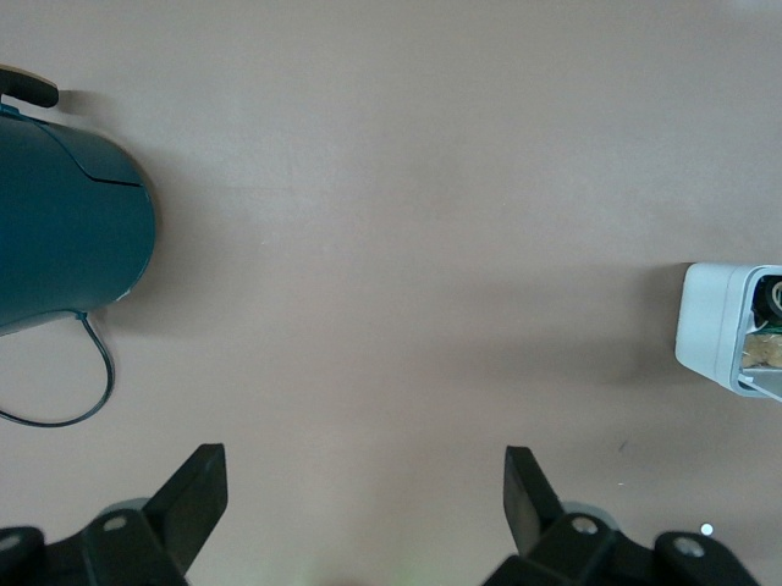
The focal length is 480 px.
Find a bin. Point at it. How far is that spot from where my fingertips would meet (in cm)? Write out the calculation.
Where the fingertips would meet: pixel (365, 477), depth ≈ 16.4 cm
Bin: pixel (709, 330), depth ≈ 56.2 cm
Forward = object depth − fingertip depth = 56.2 − 16.4 = 39.8 cm
Right of the fingertips ≈ 38.7 cm
Down from the fingertips ≈ -2.4 cm
Total distance = √(forward² + right² + down²) = √(39.8² + 38.7² + (-2.4)²) = 55.6 cm
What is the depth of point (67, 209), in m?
0.436
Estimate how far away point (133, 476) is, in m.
0.667
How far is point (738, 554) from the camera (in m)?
0.697
